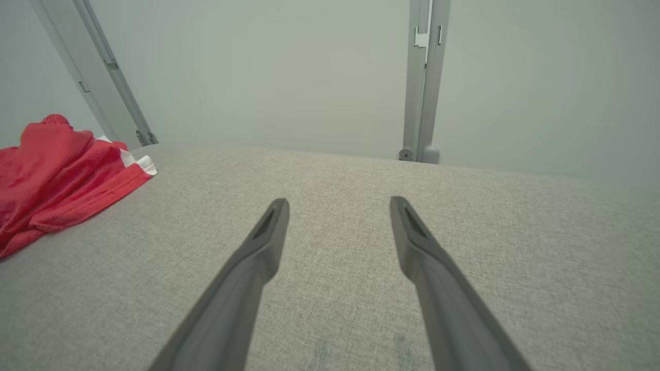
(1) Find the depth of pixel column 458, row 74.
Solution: Somewhere near 52.3 cm.
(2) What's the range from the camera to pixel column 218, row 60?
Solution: Approximately 69.4 cm.
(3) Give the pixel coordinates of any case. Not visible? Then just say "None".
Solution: None
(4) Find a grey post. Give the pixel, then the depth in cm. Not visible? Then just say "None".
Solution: column 429, row 79, 54.8 cm
